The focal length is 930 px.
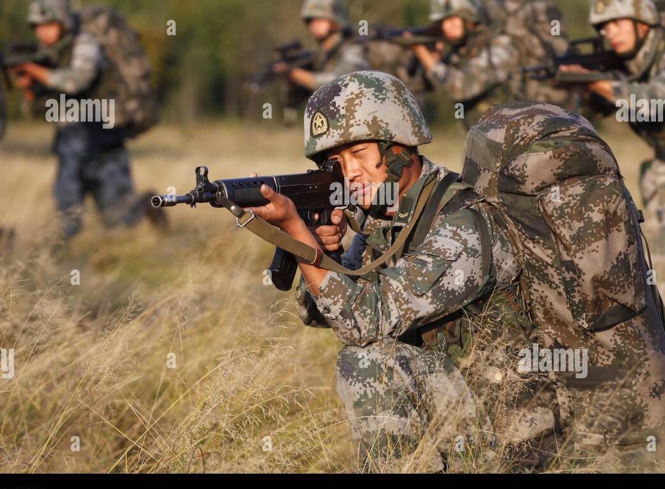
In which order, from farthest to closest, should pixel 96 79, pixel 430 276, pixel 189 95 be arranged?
pixel 189 95 → pixel 96 79 → pixel 430 276

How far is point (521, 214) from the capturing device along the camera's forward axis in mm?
3381

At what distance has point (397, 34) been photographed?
938 centimetres

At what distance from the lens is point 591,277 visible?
3236mm

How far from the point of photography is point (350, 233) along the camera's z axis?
6.27 m

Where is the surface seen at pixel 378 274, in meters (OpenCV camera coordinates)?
(0.17, 0.11, 3.48)

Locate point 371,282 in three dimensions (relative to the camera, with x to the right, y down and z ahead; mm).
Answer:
(144, 140, 3425)

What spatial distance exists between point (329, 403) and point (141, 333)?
2.82 feet

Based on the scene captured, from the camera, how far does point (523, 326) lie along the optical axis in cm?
352

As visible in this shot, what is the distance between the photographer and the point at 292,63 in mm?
10059

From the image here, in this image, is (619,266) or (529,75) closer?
(619,266)

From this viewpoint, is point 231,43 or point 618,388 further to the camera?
point 231,43

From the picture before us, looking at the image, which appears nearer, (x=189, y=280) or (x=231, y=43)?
(x=189, y=280)

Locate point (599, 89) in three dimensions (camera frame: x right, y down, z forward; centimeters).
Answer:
(186, -108, 640)

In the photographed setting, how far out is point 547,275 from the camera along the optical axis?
11.1 feet

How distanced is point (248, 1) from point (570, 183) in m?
33.0

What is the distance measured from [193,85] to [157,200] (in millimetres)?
30567

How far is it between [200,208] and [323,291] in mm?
8358

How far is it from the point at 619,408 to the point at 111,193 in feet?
22.3

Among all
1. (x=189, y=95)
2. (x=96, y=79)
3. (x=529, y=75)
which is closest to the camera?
(x=529, y=75)

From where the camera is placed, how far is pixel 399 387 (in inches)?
133

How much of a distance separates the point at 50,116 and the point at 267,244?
2697 millimetres

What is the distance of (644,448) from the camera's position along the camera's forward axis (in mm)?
3462
